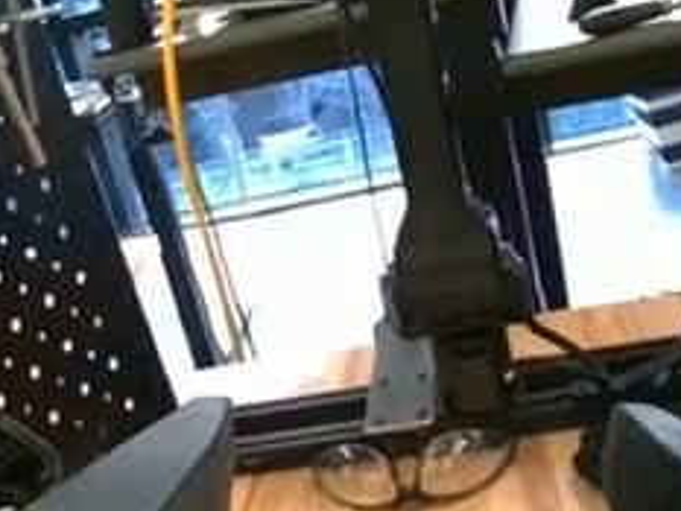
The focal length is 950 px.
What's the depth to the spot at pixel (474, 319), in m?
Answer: roughly 0.659 m
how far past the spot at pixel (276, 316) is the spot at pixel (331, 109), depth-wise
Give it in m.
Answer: roughly 0.696 m
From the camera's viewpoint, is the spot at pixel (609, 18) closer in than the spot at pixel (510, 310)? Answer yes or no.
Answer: no
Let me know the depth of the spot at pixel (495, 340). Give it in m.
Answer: roughly 0.673 m
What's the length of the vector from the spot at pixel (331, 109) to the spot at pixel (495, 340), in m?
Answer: roughly 2.784 m
